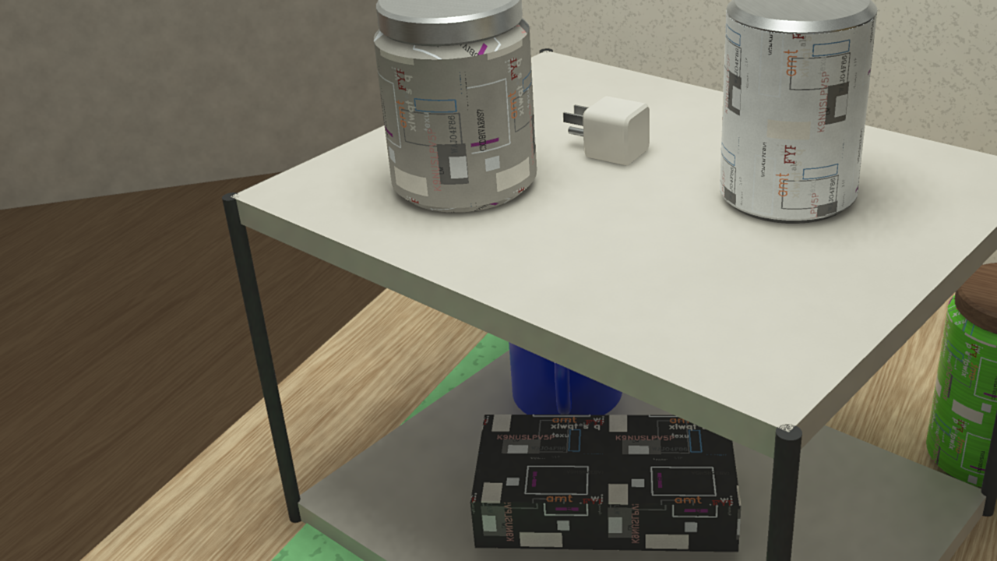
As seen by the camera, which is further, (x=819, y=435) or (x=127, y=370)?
(x=127, y=370)

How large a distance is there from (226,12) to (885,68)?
2.466 m

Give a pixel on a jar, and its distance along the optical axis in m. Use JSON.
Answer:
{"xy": [456, 101], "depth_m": 0.602}

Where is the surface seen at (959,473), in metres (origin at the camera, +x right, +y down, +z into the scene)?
(0.317, 0.133, 0.788)

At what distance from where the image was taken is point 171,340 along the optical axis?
263.0 centimetres

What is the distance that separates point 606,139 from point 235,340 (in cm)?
206.3

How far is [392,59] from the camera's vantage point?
604mm

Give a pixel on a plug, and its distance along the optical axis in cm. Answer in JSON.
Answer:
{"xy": [612, 129], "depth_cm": 66.9}

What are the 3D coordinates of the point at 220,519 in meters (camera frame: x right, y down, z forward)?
(-0.198, 0.169, 0.813)

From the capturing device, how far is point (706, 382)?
19.32 inches

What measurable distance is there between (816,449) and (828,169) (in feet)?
0.950

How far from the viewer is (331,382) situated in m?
0.947

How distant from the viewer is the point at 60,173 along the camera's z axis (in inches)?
128.71

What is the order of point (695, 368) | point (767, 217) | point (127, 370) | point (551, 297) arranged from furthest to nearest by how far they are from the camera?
point (127, 370) → point (767, 217) → point (551, 297) → point (695, 368)

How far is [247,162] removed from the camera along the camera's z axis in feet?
11.005

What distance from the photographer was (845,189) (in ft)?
1.969

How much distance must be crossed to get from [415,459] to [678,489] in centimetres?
20.4

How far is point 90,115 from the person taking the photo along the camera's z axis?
3203 millimetres

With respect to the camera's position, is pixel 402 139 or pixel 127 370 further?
pixel 127 370
